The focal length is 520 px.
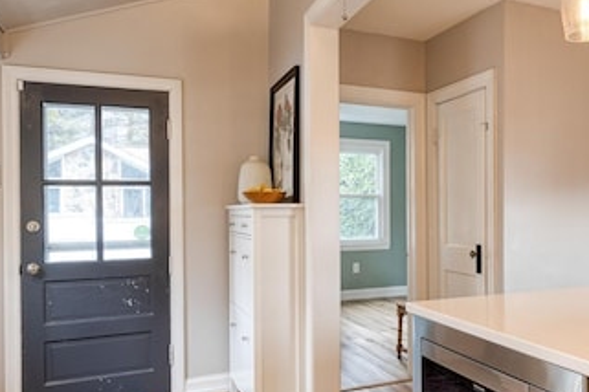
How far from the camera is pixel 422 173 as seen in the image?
3.79 meters

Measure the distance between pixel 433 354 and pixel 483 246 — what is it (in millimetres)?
1897

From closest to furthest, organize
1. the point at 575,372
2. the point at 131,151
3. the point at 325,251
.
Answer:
1. the point at 575,372
2. the point at 325,251
3. the point at 131,151

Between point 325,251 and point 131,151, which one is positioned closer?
point 325,251

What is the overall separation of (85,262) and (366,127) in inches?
180

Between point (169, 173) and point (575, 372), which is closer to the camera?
point (575, 372)

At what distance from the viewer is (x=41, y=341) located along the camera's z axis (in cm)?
327

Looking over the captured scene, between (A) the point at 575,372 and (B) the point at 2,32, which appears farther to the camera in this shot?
(B) the point at 2,32

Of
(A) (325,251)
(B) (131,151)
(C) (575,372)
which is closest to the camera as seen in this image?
(C) (575,372)

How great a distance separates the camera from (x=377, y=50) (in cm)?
380

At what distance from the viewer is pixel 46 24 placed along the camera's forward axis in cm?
333

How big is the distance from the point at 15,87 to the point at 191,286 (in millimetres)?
1508

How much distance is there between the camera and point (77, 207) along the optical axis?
333 cm

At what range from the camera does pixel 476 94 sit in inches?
131

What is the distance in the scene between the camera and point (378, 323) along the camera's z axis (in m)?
5.45

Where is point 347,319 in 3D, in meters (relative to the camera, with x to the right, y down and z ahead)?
(0.62, 1.37, 5.71)

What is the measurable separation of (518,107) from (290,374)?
82.2 inches

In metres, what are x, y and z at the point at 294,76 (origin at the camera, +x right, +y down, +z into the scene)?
(0.02, -0.67, 2.99)

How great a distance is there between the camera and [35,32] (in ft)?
10.9

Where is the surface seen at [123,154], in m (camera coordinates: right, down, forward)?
(-1.00, -0.25, 3.40)

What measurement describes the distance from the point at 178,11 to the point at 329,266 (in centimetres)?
193

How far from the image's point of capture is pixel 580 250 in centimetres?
316

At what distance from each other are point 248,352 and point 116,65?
6.25ft
